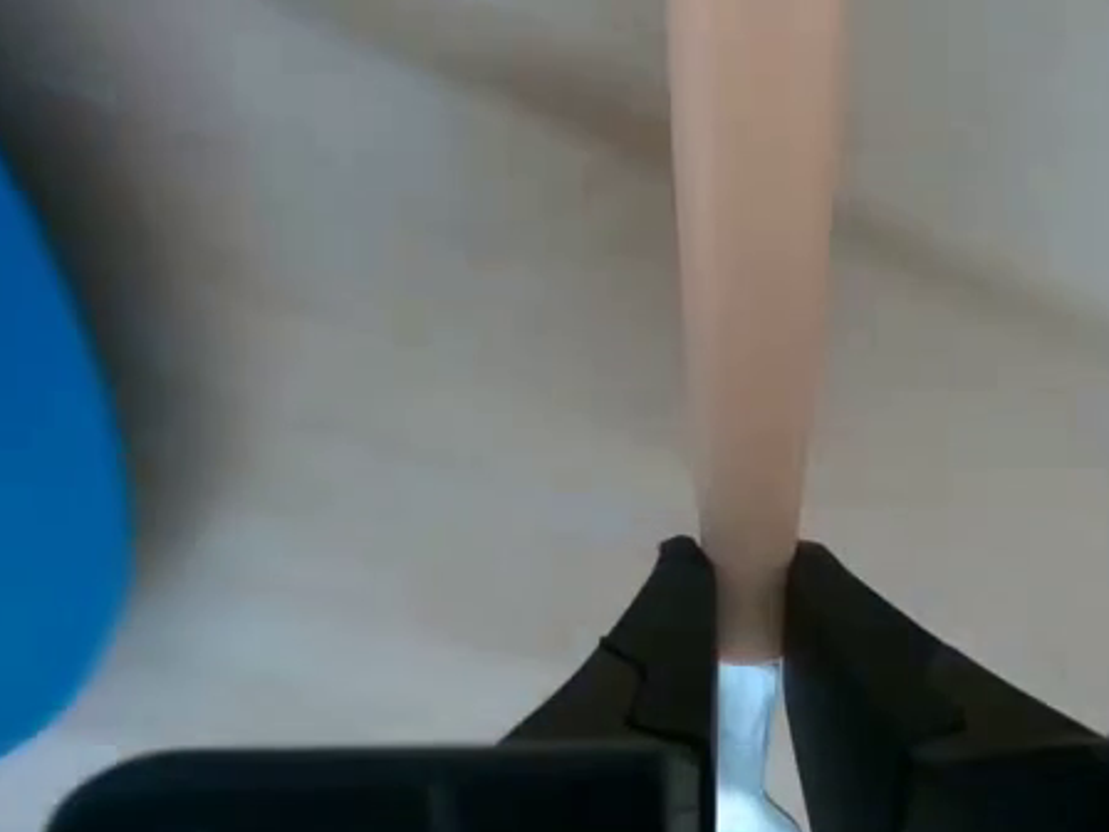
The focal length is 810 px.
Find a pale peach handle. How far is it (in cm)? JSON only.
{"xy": [756, 40], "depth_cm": 6.9}
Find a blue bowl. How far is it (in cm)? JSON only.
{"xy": [3, 484], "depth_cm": 13.7}
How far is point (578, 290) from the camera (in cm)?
12.9
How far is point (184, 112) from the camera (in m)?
0.12
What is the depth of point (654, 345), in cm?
13.4
